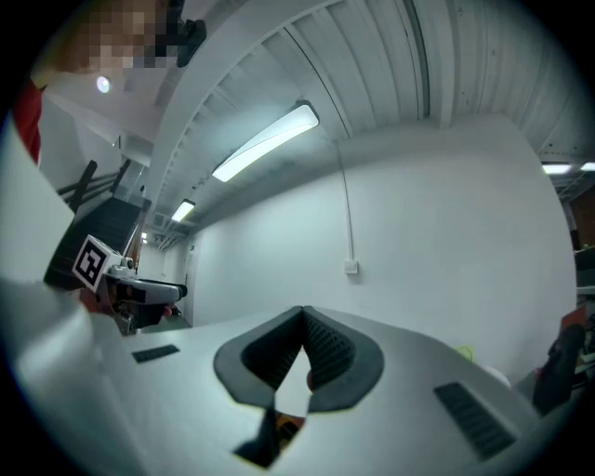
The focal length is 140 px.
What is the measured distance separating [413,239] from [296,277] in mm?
926

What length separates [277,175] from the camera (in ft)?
5.642

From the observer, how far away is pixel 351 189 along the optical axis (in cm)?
109.3

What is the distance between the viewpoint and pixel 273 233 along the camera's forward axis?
57.15 inches

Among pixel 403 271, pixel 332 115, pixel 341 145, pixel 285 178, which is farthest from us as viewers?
pixel 285 178

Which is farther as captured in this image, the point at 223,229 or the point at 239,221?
the point at 223,229

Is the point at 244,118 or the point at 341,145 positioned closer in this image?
the point at 244,118

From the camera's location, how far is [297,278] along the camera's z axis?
1162 mm

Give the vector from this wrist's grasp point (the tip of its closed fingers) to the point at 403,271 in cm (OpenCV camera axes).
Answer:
(65.1, 16.8, 64.3)

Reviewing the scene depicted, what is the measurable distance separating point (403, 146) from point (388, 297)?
1.206m

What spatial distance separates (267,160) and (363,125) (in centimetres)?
115.9

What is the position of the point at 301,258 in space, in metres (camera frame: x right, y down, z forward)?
(0.007, 0.190, 1.186)

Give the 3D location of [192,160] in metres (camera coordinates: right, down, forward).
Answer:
(-1.464, -1.036, 1.486)

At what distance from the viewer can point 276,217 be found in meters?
1.500

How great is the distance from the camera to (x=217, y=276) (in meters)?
1.950

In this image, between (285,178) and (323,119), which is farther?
(285,178)

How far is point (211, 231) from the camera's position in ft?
8.263

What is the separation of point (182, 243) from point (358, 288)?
5.311 m

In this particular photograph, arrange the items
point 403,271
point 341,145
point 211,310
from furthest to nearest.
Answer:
point 211,310 > point 341,145 > point 403,271

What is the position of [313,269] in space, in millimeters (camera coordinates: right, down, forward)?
(103, 260, 1101)

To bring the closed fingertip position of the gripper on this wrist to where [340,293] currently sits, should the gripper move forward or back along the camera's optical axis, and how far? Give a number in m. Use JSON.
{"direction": "forward", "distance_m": 0.829}

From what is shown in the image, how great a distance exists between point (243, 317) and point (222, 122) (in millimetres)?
2103

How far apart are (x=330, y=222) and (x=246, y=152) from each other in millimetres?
931

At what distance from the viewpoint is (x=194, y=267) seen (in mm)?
2683

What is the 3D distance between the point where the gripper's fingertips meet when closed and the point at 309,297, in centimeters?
104.4

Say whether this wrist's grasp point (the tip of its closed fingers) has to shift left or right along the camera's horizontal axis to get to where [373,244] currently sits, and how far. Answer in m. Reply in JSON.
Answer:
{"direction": "right", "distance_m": 0.504}

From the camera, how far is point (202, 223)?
302.3 cm
